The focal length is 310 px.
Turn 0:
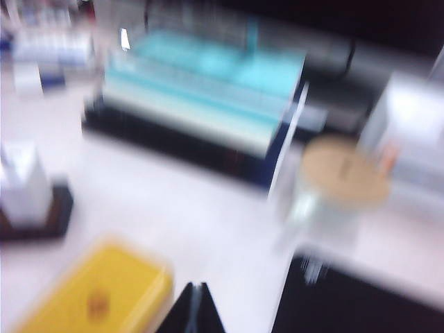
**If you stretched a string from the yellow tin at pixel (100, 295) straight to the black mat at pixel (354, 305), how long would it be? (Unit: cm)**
approx. 26 cm

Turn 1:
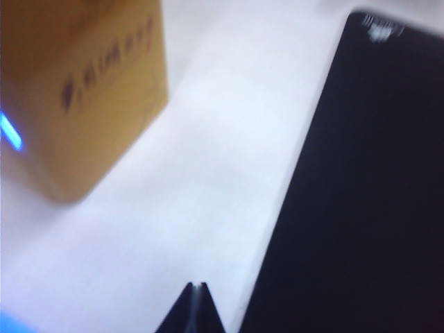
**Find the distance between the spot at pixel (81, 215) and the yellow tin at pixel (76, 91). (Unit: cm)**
approx. 6 cm

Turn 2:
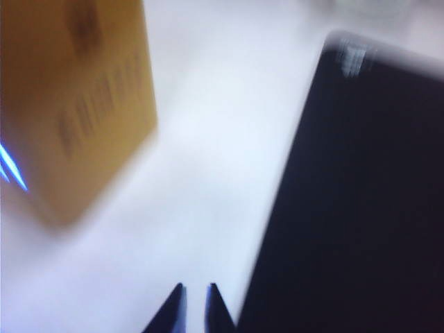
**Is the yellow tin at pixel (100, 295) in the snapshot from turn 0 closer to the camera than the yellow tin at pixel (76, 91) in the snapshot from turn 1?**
nope

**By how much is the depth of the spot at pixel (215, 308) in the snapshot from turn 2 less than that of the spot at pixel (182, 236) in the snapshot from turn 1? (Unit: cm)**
5 cm

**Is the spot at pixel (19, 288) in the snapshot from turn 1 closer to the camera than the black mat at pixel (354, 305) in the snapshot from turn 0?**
yep

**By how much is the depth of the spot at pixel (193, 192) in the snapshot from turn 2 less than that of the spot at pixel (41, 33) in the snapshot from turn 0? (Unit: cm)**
56 cm

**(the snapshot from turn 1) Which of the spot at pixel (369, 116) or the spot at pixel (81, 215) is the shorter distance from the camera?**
the spot at pixel (81, 215)

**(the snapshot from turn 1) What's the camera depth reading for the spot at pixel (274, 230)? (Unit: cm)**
approx. 14 cm

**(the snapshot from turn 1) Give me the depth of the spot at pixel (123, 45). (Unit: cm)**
approx. 12 cm

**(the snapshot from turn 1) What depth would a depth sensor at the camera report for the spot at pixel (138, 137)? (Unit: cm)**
approx. 16 cm

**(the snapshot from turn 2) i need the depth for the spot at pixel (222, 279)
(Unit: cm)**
approx. 15 cm

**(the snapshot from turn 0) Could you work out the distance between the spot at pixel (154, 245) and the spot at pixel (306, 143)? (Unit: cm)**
approx. 30 cm

